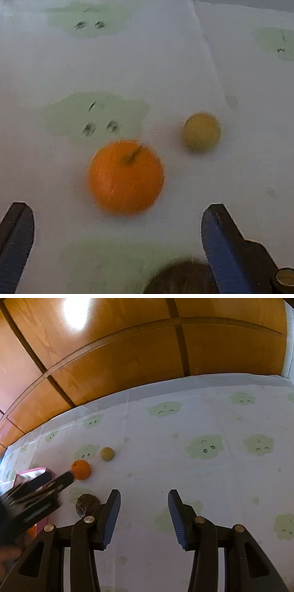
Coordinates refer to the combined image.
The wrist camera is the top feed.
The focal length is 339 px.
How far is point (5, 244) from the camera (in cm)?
8.7
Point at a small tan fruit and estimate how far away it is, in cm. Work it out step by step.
Pixel: (200, 131)
Edges: (201, 112), (201, 153)
Apparent span = 153 - 112 = 41 px
Actual span ≈ 2.5 cm
Distance from the camera = focal length × actual span / apparent span = 339 × 2.5 / 41 = 20.7 cm
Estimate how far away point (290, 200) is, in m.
0.20
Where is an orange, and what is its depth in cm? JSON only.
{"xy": [125, 184], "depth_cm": 16.2}
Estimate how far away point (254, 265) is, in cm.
7.8
